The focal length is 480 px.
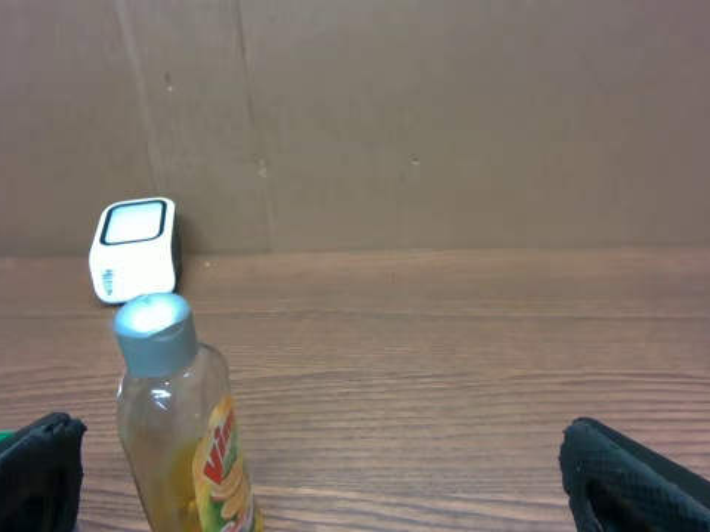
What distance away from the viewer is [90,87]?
1.901 feet

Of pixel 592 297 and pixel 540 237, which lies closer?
pixel 592 297

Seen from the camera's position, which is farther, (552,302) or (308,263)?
(308,263)

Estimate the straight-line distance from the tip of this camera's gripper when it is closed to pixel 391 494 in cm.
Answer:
23.4

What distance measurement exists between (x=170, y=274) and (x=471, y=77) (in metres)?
0.405

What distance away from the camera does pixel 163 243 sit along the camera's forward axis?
0.534m

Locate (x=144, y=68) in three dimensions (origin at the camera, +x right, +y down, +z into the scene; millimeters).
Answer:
(-255, -239, 565)

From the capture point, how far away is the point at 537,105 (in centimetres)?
55.1

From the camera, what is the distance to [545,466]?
316 millimetres

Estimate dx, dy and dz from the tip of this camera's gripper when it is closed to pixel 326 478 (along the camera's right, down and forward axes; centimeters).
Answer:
(-1.4, 10.4, 21.8)

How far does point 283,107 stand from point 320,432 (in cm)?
38.9

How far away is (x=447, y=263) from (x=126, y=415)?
0.455 metres

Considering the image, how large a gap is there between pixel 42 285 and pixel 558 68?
0.676 m

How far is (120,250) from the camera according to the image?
52.1 centimetres

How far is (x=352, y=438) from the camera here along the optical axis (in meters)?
0.344

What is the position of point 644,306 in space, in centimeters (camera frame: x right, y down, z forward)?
(28.5, 4.0, 48.3)

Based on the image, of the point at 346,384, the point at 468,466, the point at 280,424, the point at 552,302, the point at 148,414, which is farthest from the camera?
the point at 552,302

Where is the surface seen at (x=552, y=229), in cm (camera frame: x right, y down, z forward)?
(24.8, -4.6, 61.5)

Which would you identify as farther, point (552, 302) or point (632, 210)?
point (632, 210)

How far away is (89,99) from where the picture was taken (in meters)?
0.586

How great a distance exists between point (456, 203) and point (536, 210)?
3.87 inches

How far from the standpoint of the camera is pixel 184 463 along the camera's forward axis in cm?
20.3

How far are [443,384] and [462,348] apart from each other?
0.055 metres

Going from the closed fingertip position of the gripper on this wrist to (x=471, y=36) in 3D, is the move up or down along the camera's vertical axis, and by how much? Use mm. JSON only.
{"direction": "up", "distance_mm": 285}

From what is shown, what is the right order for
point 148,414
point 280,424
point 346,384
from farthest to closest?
point 346,384
point 280,424
point 148,414

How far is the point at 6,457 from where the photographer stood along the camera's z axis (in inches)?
2.72

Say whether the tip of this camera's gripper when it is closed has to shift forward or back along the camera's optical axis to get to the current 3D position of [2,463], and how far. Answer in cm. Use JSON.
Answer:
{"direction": "back", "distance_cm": 2.7}
